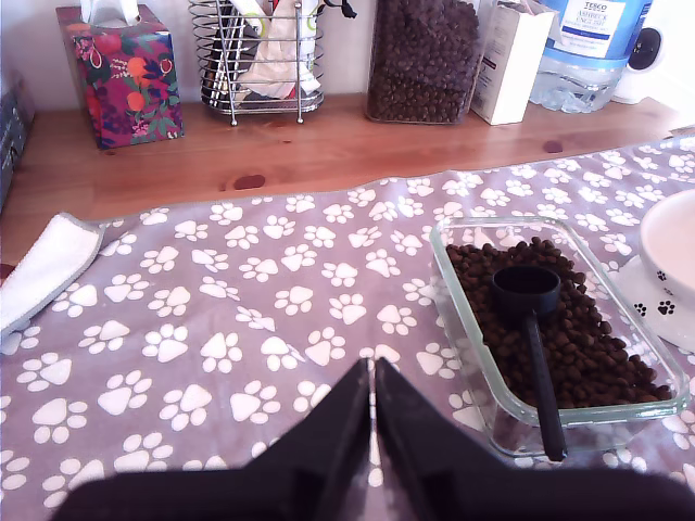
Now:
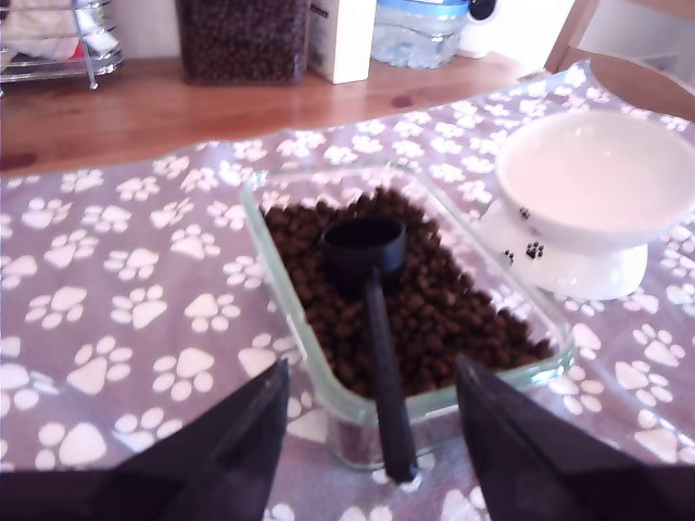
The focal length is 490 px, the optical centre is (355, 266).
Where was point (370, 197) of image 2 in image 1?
[527, 245]
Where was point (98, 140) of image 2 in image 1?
[306, 169]
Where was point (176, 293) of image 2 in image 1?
[371, 301]
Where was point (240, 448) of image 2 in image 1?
on the gripper
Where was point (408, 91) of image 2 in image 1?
[560, 136]
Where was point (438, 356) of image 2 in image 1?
[577, 384]
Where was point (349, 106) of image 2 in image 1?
[503, 148]
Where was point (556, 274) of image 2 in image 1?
[683, 330]
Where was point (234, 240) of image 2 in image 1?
[409, 264]
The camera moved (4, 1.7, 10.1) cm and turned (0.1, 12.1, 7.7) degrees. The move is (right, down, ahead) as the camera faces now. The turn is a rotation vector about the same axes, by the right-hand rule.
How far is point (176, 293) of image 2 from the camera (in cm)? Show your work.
Match in image 1: (371, 301)
Lens distortion: small
Corrected for the turn = (371, 301) rotated by (-0.1, -12.1, -7.7) degrees = (272, 307)
Disparity in x = 272 - 176 = 96 px
Pixels from centre = 272 - 355 = -83 px
Depth = (focal length * move right - pixels from centre * move ahead) / disparity = (490 * 4 - (-83) * 10.1) / 96 = (1960 - (-838.3)) / 96 = 2798.3 / 96 = 29.1 cm
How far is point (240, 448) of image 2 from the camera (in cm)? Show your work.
Match in image 1: it moves with the camera, so can't triangulate
Depth ≈ 9.6 cm
